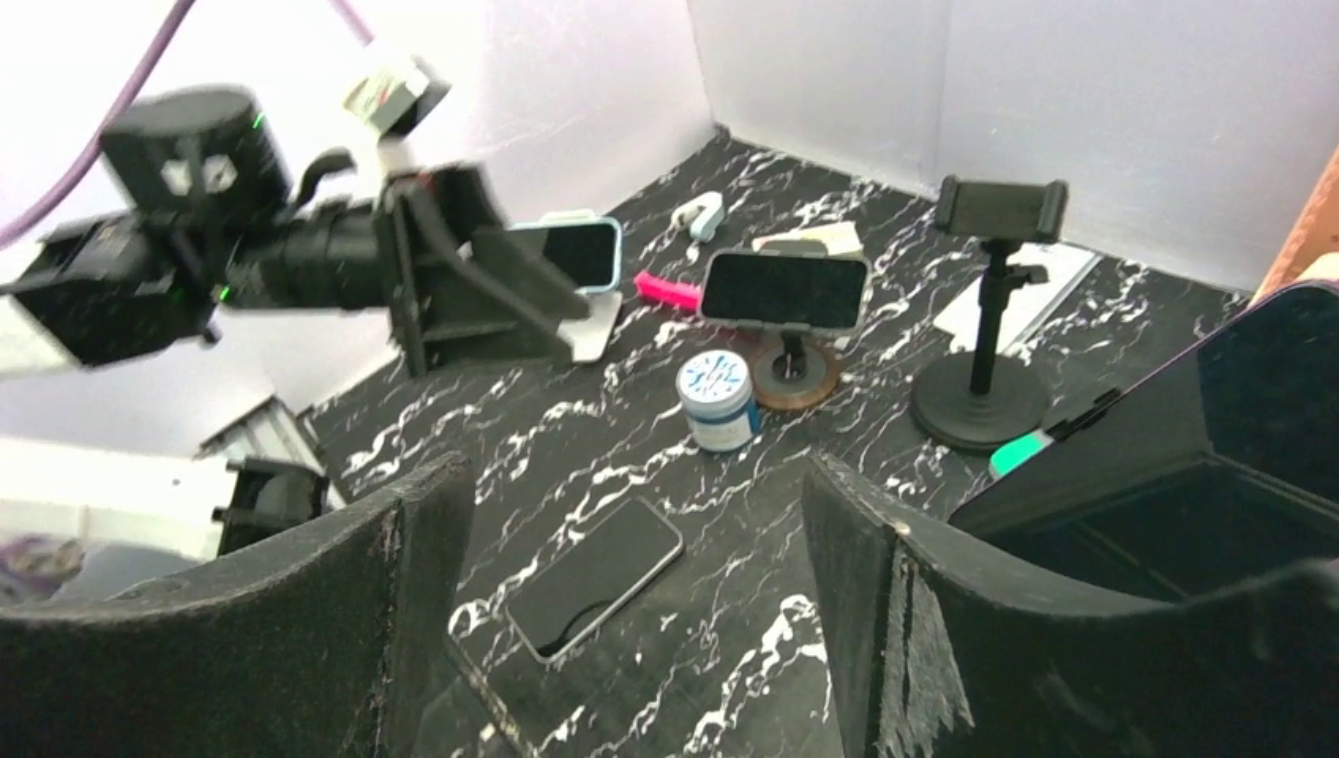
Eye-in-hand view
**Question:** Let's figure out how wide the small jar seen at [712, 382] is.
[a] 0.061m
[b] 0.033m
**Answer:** a

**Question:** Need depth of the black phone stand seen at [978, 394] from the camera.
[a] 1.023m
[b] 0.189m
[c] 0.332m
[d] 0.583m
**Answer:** d

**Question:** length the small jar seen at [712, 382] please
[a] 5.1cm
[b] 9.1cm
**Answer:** b

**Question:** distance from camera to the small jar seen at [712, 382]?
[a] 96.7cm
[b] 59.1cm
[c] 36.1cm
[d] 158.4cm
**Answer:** b

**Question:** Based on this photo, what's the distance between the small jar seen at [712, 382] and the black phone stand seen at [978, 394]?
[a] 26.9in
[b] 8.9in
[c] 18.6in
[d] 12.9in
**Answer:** b

